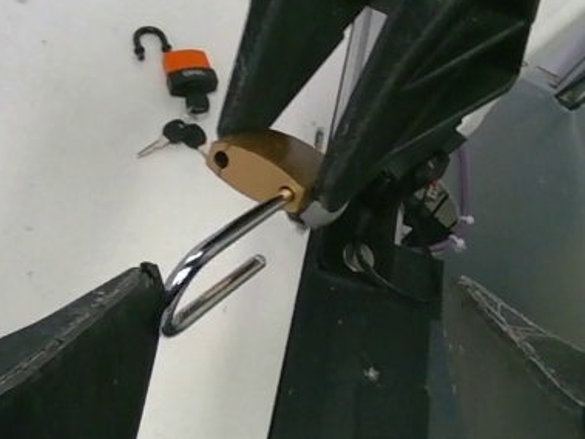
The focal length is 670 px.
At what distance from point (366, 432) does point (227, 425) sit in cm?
11.3

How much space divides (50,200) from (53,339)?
470 mm

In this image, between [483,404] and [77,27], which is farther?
[77,27]

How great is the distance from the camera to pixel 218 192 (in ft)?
1.974

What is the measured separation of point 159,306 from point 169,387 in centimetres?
37.6

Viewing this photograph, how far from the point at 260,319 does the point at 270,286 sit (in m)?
0.032

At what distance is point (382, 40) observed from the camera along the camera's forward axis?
0.556 ft

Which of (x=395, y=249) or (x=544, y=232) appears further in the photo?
(x=544, y=232)

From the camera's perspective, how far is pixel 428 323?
60.4cm

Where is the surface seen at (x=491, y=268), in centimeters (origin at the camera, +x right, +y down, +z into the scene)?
(20.3, 4.9, 67.2)

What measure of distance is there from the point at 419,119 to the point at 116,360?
115mm

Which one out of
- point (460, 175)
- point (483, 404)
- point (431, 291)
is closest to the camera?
point (483, 404)

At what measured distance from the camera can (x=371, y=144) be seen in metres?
0.181

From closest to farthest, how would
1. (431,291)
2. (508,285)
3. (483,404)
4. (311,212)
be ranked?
1. (483,404)
2. (311,212)
3. (431,291)
4. (508,285)

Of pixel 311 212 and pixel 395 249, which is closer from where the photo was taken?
pixel 311 212

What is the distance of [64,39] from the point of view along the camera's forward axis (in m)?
0.624

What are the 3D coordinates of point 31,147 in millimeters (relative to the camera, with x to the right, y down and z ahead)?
(-216, -60, 562)

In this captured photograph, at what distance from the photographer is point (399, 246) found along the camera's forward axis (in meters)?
0.634

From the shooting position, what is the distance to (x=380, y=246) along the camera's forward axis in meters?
0.623

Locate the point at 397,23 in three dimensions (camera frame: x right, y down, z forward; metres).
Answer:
(0.027, -0.049, 0.167)

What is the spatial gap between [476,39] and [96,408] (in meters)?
0.139

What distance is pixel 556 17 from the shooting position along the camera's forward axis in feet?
1.558

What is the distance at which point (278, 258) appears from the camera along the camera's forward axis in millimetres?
590
